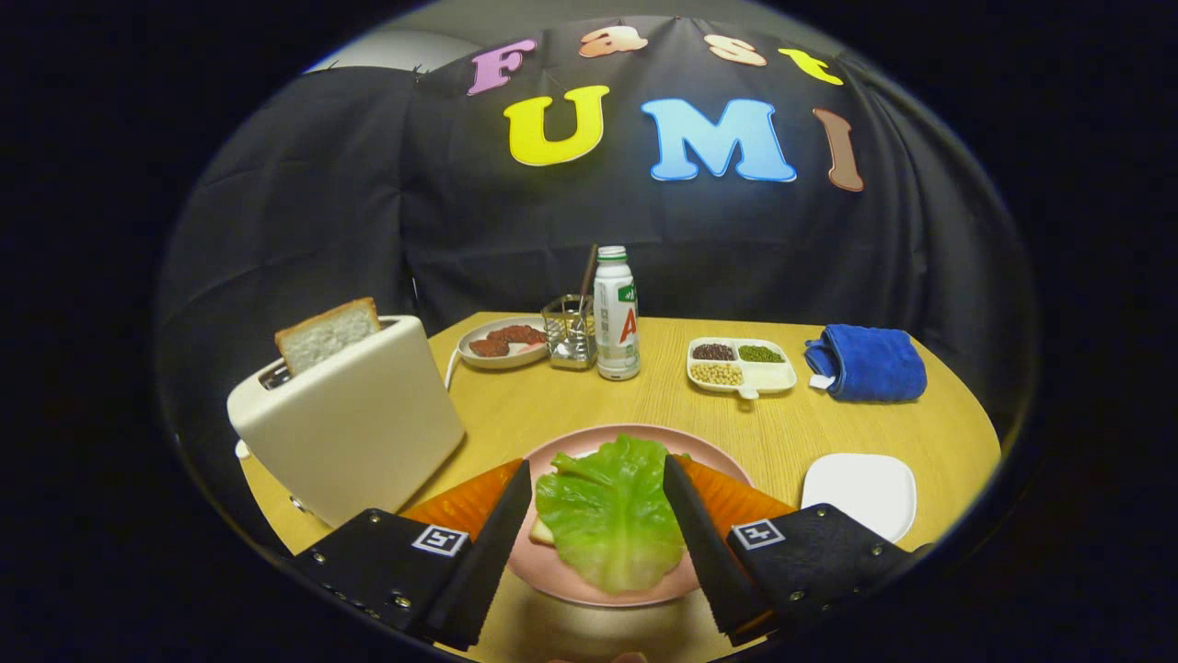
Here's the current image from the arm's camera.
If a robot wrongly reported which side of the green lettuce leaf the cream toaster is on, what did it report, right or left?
Right

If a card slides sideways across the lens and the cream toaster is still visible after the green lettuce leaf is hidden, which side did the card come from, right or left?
Right

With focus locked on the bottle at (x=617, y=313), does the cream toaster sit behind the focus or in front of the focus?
In front of the focus

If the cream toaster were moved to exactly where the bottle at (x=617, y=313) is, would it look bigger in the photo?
No

